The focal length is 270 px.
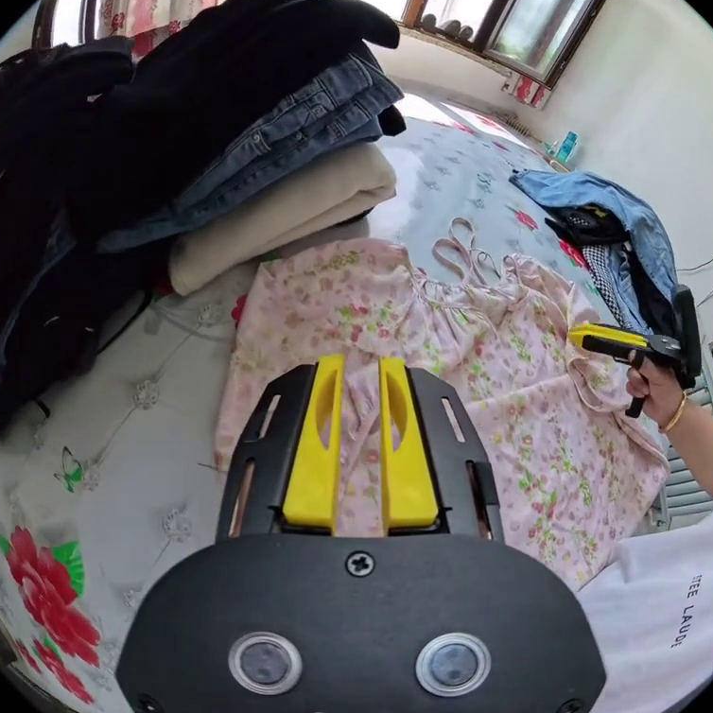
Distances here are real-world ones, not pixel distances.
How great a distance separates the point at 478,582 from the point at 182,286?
331 mm

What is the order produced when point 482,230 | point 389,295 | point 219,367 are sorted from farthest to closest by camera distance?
point 482,230
point 389,295
point 219,367

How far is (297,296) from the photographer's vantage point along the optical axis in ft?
0.977

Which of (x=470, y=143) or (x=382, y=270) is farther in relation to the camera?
(x=470, y=143)

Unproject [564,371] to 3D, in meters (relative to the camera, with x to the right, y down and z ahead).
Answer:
(0.318, 0.023, 0.331)

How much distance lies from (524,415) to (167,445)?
394 mm

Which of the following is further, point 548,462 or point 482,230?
point 482,230

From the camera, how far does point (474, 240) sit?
423 mm

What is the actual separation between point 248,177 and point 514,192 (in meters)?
0.734

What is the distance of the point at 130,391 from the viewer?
0.220 metres

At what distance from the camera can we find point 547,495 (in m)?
0.244

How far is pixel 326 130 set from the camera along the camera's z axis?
187 millimetres

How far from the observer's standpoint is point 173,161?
0.162 metres

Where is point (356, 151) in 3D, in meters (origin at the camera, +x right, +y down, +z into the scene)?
(-0.001, -0.208, 0.224)

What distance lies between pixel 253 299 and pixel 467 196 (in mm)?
511

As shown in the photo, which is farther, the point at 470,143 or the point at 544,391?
the point at 470,143

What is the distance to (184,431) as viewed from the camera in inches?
8.63

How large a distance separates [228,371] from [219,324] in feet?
0.187

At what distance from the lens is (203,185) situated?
195 mm

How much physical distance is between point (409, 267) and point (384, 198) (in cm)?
10.3

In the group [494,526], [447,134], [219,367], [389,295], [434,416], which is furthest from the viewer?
[447,134]

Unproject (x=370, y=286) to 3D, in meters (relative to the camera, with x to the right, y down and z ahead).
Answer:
(0.017, -0.089, 0.328)

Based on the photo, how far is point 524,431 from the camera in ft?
0.905
